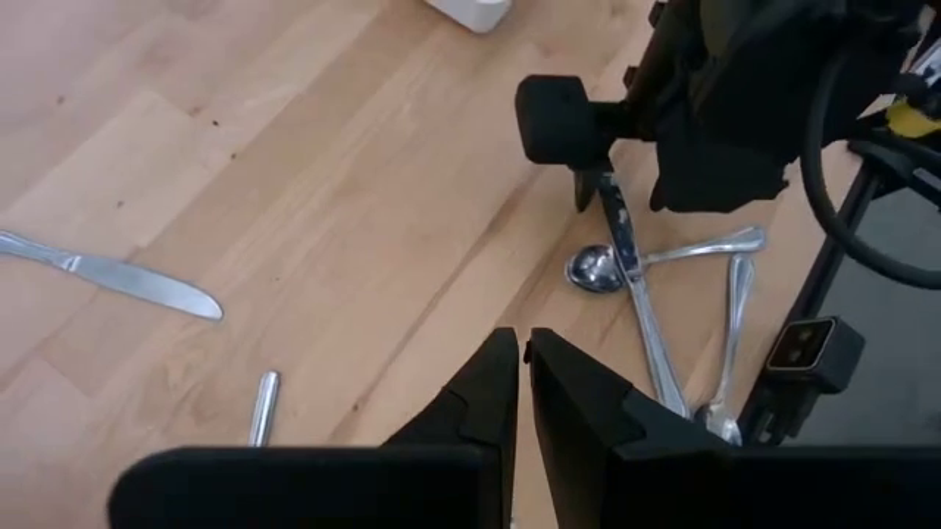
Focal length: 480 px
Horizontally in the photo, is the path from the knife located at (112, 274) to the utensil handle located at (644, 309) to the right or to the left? right
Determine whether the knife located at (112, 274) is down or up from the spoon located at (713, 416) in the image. up
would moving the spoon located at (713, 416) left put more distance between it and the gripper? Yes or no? no
